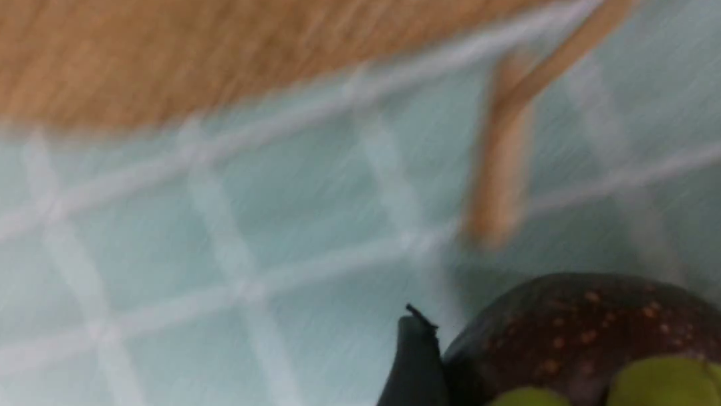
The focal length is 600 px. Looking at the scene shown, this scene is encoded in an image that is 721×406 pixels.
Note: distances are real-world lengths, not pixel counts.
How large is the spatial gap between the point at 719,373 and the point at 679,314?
0.012 m

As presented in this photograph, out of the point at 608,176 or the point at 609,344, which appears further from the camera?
the point at 608,176

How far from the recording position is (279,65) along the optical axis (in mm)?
135

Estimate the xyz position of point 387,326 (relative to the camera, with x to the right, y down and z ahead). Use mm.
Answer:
(6, 29, 143)

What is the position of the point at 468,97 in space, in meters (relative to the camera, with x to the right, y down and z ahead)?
(0.024, -0.024, 0.137)

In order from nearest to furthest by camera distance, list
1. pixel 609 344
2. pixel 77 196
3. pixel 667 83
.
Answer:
pixel 609 344 → pixel 667 83 → pixel 77 196

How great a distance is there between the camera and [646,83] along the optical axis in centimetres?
12.8

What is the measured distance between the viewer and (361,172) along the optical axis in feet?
0.470

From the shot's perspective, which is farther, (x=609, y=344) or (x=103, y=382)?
(x=103, y=382)

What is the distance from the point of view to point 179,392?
15.7 cm

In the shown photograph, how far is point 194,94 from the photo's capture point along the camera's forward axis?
0.465 ft

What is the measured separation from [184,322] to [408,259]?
0.201 ft

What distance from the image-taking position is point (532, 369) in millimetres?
85

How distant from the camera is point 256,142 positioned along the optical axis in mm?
149

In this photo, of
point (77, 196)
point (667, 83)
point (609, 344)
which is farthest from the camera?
point (77, 196)

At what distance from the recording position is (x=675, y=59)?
12.6 cm

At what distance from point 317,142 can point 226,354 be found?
59mm

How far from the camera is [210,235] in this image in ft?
0.503

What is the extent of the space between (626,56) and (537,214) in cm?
3.8

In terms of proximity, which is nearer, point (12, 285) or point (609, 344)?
point (609, 344)

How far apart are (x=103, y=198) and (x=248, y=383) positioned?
62 millimetres

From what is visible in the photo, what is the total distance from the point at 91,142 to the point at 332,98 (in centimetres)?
6.7

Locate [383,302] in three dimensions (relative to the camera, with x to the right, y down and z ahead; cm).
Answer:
(0.5, 2.4, 14.3)
